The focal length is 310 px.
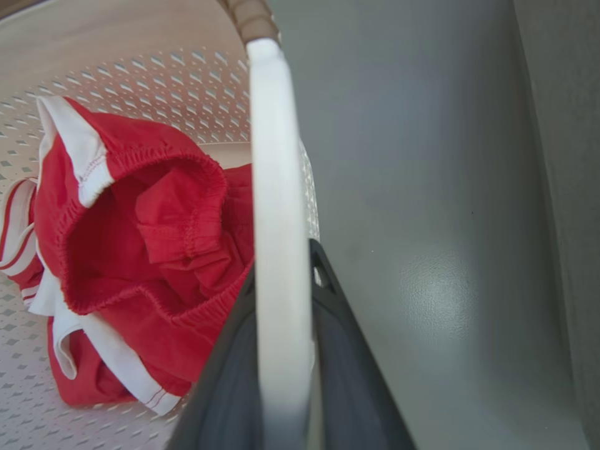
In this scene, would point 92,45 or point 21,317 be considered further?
point 21,317

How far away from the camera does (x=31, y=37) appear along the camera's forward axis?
13.3 cm

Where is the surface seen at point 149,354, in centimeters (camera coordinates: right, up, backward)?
(-8.7, -7.5, -17.1)

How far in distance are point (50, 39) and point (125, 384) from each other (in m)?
0.19

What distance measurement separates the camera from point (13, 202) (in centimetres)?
20.8

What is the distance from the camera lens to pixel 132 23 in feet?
0.45

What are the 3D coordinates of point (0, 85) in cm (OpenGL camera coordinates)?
(-16.8, 7.8, -15.4)

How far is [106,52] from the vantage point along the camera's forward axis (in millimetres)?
149

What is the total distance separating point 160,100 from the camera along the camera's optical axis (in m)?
0.19

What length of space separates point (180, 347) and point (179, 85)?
5.97 inches

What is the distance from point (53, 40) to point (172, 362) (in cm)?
17.9

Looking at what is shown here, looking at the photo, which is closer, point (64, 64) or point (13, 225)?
point (64, 64)

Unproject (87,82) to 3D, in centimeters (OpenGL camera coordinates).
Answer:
(-12.4, 8.4, -16.8)

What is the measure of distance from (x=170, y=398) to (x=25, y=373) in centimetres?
12.5

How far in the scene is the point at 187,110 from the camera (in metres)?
0.20

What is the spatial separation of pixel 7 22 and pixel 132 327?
0.544 ft

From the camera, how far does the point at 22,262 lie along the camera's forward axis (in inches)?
8.29

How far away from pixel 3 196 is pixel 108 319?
132mm

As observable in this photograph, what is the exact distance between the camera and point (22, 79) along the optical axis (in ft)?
0.51

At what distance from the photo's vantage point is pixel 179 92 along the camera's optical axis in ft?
0.59

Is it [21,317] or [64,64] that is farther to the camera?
[21,317]
